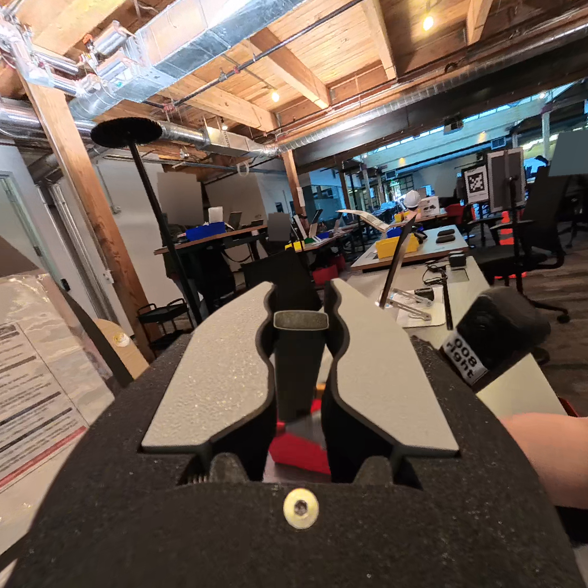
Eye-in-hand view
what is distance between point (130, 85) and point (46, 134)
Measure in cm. roughly 82.6 cm
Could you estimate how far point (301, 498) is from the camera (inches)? roughly 2.0 in
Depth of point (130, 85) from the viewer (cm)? roughly 268.6 cm
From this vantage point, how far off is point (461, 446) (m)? roughly 0.060 m
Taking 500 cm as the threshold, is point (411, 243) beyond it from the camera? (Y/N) N
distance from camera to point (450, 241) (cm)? roughly 206.3 cm
